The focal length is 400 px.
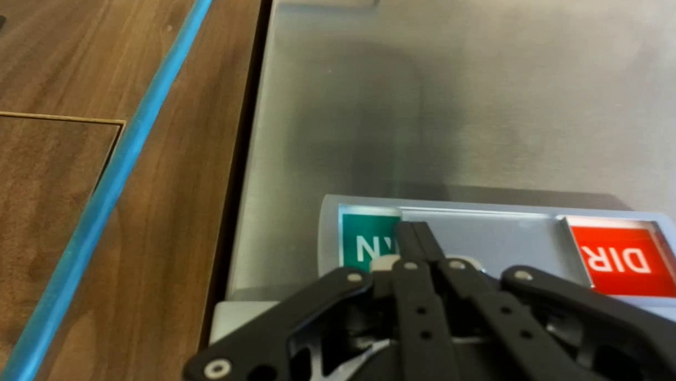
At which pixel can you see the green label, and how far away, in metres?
(365, 233), 0.183 metres

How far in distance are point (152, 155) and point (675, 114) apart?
0.332m

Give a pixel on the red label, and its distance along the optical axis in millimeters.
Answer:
[625,262], 190 millimeters

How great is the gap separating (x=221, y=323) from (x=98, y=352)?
0.179 ft

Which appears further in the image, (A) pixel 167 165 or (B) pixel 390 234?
(A) pixel 167 165

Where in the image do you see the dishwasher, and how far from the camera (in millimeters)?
(481, 120), 245 millimeters

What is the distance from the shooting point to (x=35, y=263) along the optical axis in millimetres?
181

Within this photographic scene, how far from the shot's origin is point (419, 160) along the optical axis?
8.64 inches

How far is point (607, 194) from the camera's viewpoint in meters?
0.221

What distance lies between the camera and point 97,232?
150 millimetres

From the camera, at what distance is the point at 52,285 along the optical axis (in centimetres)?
13.5

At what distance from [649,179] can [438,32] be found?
6.50 inches

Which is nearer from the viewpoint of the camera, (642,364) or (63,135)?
(642,364)

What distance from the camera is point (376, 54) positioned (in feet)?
0.895

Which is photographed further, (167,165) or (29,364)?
(167,165)

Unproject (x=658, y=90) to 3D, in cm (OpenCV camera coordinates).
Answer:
(22.5, -7.1, 28.5)

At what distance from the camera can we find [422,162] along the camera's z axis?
0.219 metres

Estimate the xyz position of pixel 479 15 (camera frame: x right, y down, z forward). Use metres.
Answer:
(0.111, -0.137, 0.318)

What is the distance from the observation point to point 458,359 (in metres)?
0.088

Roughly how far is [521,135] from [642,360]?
169mm
